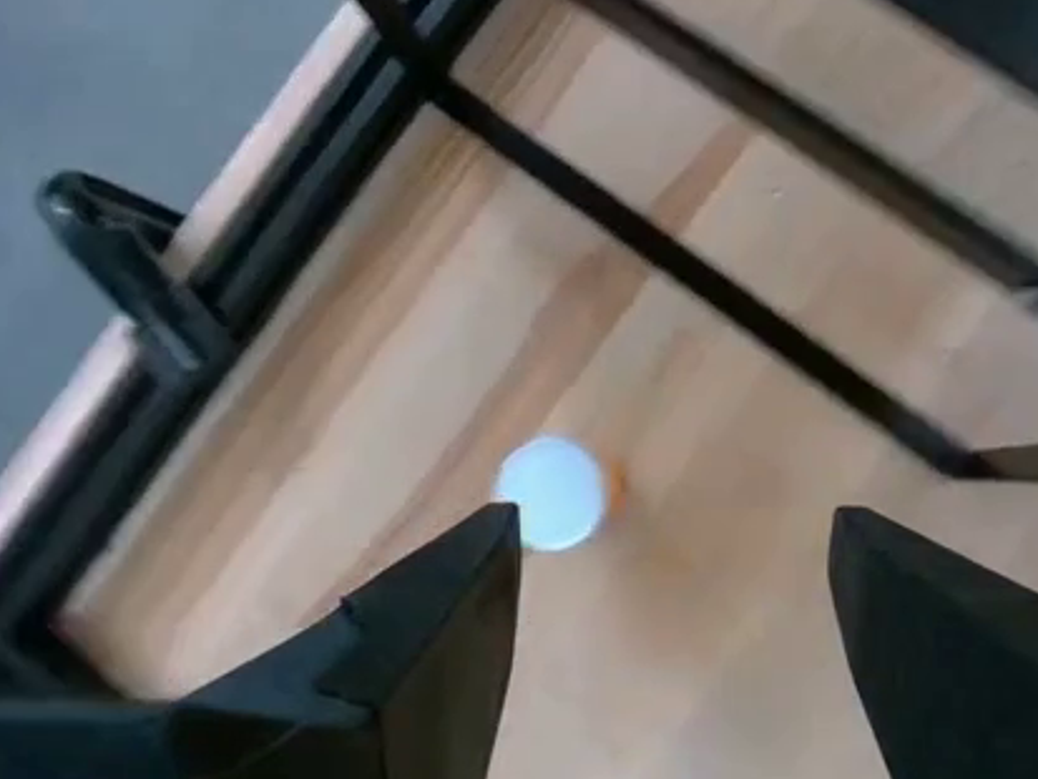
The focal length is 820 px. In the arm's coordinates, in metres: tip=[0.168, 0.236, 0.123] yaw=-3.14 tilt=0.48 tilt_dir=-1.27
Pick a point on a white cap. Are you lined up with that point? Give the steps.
White cap: pixel (551, 481)
Where the gripper would land: (722, 513)
Error right in the image ≈ -0.037 m
Error up in the image ≈ 0.010 m
Image right, in the arm's axes = (cos(yaw), sin(yaw)) = (cos(-3.14), sin(-3.14)) = (-1.000, -0.002)
Image up, in the arm's axes = (-sin(yaw), cos(yaw)) = (0.002, -1.000)
Move = error right × image right + error up × image up = -0.037 × (-1.000, -0.002) + 0.010 × (0.002, -1.000) = (0.037, -0.010) m
Target = tip + move = (0.168, 0.236) + (0.037, -0.010) = (0.205, 0.226) m
Length of the move = √(0.037² + (-0.010)²) = 0.038 m
Lined up (within 0.02 m)? 0.038 ≥ 0.02, so no
